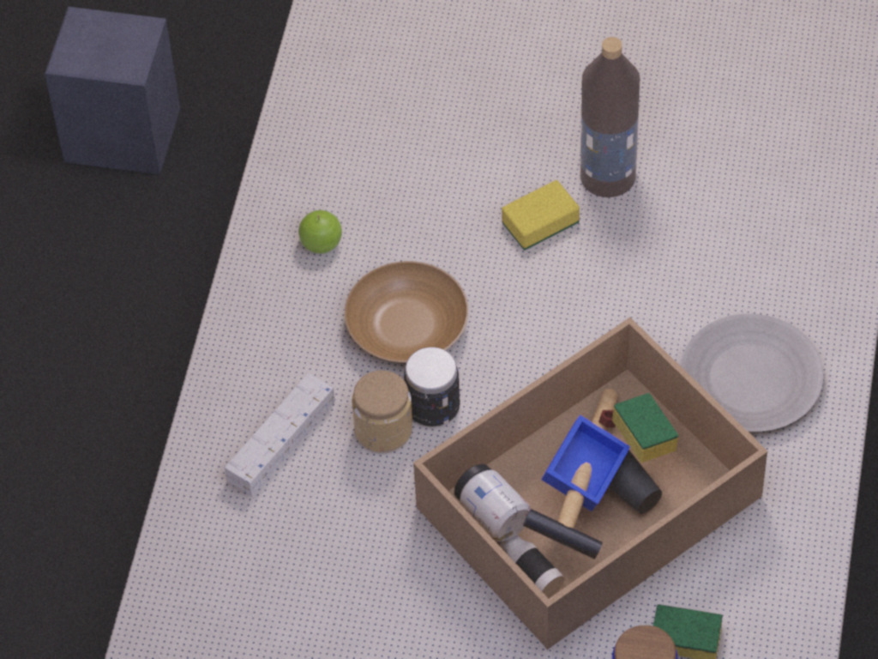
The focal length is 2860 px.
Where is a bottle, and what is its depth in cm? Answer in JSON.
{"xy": [533, 565], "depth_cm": 401.2}
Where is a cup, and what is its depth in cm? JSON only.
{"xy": [635, 485], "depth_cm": 406.8}
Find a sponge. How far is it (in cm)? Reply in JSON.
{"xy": [645, 427], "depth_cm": 404.8}
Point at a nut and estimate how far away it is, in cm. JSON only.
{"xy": [606, 419], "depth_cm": 412.5}
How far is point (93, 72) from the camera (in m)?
5.269
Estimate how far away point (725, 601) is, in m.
4.022
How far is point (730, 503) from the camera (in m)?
4.060
